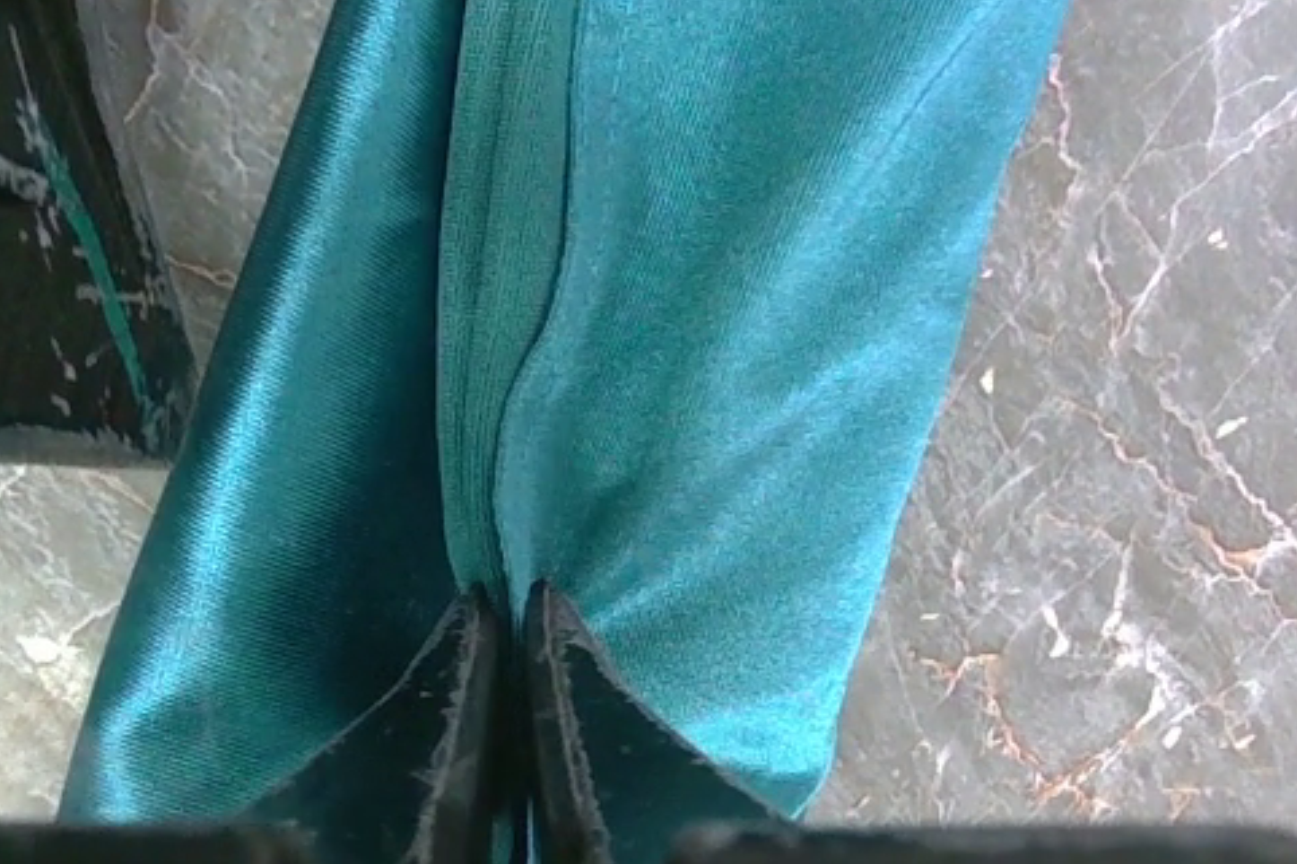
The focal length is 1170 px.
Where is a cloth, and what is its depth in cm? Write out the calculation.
Location: (582, 362)
Edge pixels: (263, 213), (924, 435)
Apparent size = sqrt((924 - 263)**2 + (435 - 213)**2) = 697 px
Real size ~ 9.6 cm
Depth = focal length * real size / apparent size = 1170 * 9.6 / 697 = 16.1 cm
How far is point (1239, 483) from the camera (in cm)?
18.7
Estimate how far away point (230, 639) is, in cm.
14.5
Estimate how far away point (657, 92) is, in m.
0.148
